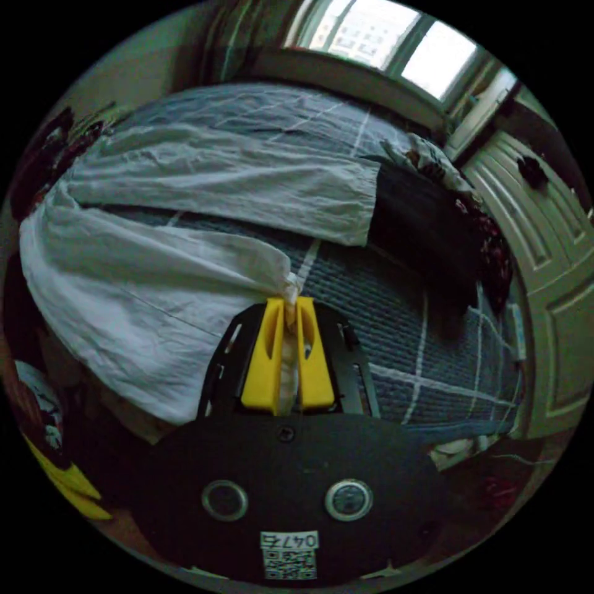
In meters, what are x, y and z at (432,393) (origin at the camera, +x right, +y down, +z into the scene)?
(0.253, 0.171, 0.236)

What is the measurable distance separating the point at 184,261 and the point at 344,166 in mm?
366

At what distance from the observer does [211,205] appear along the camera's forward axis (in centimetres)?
26.6

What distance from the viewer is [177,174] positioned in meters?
0.277

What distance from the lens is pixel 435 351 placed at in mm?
265

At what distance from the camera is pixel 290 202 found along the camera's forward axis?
285mm

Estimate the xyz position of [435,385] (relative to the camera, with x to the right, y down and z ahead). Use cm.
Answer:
(26.2, 15.9, 24.2)

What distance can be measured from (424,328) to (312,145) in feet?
1.929

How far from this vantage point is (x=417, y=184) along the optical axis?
32.5 cm

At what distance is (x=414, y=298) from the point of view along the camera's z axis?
0.290 meters

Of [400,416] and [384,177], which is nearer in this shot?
[400,416]

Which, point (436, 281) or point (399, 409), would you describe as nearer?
point (399, 409)

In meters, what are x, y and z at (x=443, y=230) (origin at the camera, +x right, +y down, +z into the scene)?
(0.326, -0.158, 0.284)

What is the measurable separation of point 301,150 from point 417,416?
0.674 meters

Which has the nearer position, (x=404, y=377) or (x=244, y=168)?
(x=404, y=377)

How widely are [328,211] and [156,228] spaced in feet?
0.992

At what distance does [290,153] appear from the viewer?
0.362 m

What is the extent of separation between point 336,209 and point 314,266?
0.366ft

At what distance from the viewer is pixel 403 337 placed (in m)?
0.261

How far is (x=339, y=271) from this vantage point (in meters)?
0.277

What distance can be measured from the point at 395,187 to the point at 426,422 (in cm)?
48.6
